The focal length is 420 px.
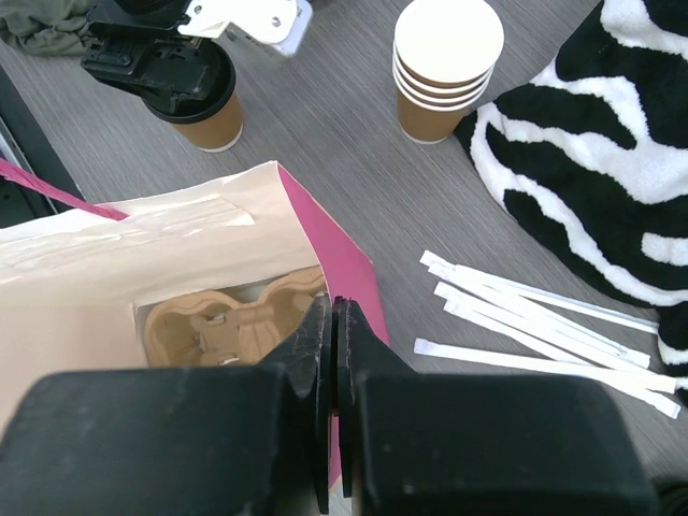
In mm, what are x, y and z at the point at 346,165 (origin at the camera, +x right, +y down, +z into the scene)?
(1, -101, 460)

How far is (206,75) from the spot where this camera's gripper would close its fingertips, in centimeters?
21.1

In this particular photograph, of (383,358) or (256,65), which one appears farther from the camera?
(256,65)

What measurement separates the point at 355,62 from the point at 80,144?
330mm

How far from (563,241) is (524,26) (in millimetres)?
268

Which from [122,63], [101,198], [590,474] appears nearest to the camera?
[590,474]

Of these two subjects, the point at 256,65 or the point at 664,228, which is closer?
the point at 664,228

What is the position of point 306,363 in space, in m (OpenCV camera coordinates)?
(-0.008, 0.022, 0.086)

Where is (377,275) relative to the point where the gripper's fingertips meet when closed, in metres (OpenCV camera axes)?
(0.036, 0.001, 0.284)

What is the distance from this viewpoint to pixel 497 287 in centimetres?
42.0

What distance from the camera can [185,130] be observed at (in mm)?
403

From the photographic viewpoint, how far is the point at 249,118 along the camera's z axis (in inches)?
18.76

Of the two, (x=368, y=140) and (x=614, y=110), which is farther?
(x=368, y=140)

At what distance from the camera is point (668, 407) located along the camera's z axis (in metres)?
0.393

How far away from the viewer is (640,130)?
0.328 metres

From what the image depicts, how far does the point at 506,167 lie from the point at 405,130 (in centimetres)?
11.2

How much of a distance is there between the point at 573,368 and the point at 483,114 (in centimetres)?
27.2

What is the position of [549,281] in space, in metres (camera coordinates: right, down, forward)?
(0.208, 0.024, 0.426)

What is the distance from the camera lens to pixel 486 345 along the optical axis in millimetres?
415

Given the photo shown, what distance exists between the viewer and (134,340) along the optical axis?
369 millimetres

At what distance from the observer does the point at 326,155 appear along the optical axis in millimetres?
464

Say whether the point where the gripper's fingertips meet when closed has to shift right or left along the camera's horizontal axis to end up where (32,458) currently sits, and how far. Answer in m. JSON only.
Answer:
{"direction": "left", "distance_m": 0.020}

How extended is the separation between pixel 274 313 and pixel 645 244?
0.320 m

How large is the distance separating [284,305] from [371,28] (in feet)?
1.145

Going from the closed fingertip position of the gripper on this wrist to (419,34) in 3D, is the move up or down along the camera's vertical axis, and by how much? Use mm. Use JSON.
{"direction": "up", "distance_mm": 200}

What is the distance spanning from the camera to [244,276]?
35.3 centimetres

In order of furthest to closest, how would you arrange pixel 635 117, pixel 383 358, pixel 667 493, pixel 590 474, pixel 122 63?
1. pixel 667 493
2. pixel 635 117
3. pixel 122 63
4. pixel 383 358
5. pixel 590 474
